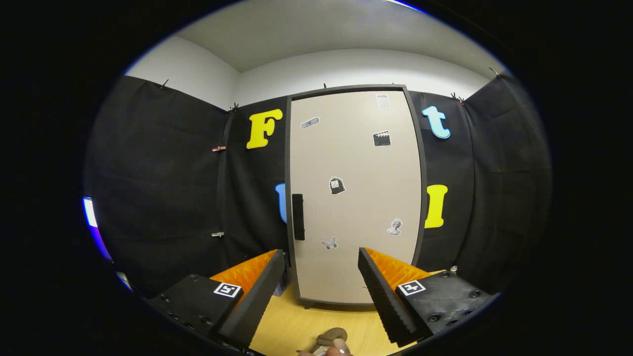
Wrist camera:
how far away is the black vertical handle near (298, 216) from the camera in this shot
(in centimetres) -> Maybe 45.5 centimetres.
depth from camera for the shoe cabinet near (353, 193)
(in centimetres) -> 41.4 centimetres, roughly.
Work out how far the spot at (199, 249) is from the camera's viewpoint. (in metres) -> 0.731 metres or so.
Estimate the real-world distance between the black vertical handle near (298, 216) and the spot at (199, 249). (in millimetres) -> Roughly 833 millimetres in a straight line.
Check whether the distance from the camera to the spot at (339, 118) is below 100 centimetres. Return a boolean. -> True
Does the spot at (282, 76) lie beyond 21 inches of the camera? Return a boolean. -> True
